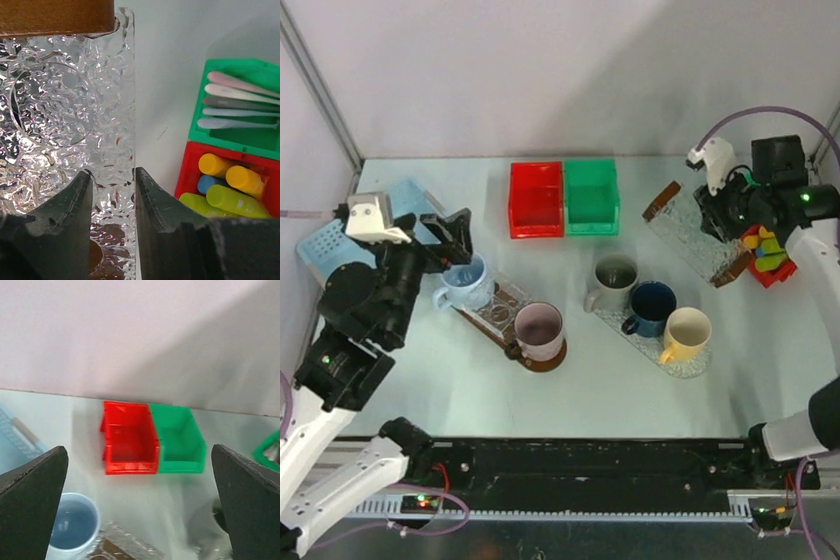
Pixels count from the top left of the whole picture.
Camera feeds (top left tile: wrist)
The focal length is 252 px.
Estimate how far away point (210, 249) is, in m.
0.037
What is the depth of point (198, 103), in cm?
35.3
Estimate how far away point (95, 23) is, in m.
0.085
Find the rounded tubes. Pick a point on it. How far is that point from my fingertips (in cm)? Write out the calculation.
Where the fingertips would meet: pixel (113, 170), depth ≈ 14.9 cm
Rounded tubes: pixel (243, 179), depth ≈ 30.9 cm
Forward = object depth - fingertip depth = 30.9 - 14.9 = 16.0 cm
Right of the fingertips ≈ 16.0 cm
Down from the fingertips ≈ 3.0 cm
Distance = √(forward² + right² + down²) = √(16.0² + 16.0² + 3.0²) = 22.8 cm
